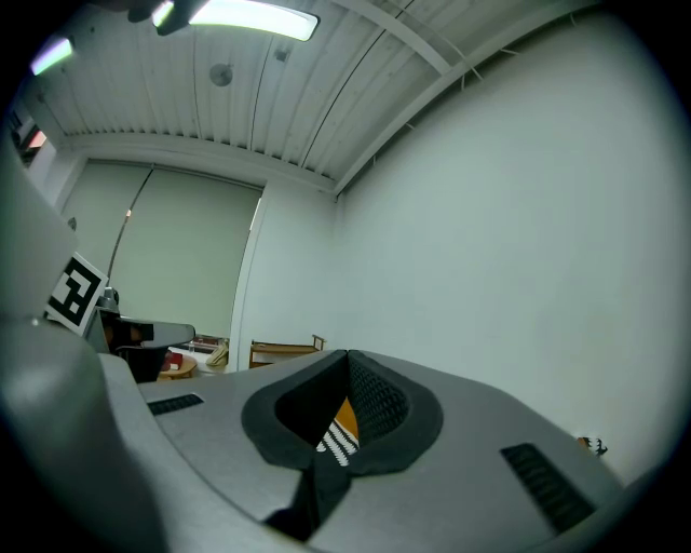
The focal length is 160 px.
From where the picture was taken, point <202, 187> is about 1595mm away.
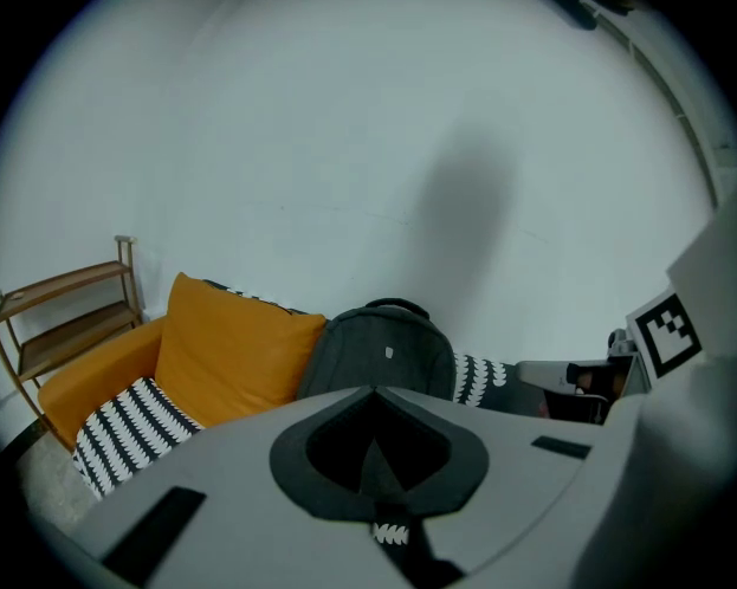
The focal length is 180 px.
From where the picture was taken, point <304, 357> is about 362mm away.
